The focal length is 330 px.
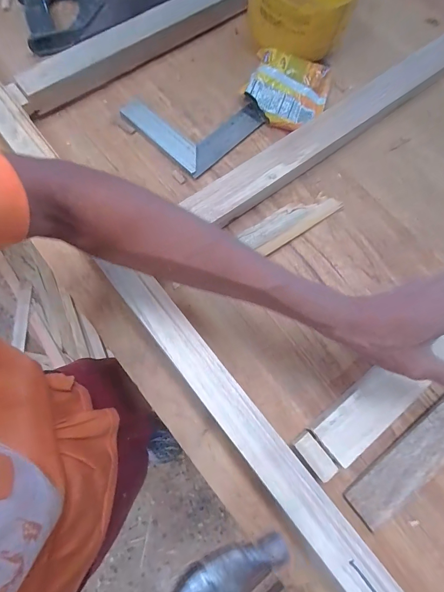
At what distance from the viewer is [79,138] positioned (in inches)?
18.40

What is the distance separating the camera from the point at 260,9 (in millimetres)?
464

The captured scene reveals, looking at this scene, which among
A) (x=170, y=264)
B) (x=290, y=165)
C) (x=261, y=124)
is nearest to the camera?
(x=170, y=264)

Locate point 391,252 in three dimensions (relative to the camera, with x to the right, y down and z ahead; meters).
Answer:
(0.226, -0.058, 0.434)

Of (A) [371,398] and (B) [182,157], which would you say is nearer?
(A) [371,398]

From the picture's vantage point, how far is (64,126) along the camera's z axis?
18.91 inches

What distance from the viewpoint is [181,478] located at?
4.226ft

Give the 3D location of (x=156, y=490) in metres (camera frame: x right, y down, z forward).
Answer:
(-0.251, 0.752, 1.256)

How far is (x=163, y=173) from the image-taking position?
0.451 m

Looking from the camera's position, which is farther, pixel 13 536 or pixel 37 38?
pixel 37 38

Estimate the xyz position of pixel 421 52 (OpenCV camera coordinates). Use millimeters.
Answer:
(295, -360, 481)

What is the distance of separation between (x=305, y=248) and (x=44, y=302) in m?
1.442

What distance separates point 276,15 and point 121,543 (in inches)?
62.47

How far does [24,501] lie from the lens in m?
0.279

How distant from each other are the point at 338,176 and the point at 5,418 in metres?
0.488

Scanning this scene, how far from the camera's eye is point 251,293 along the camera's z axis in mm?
277

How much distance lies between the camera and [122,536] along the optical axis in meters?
1.221

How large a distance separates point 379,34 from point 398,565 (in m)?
0.759

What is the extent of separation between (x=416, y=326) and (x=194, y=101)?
1.415ft

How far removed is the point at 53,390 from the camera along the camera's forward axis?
417 millimetres

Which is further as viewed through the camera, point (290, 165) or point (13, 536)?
point (290, 165)

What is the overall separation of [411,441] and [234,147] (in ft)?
1.411

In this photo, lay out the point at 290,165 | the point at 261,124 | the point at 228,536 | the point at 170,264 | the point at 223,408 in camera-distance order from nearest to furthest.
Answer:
the point at 170,264
the point at 223,408
the point at 290,165
the point at 261,124
the point at 228,536
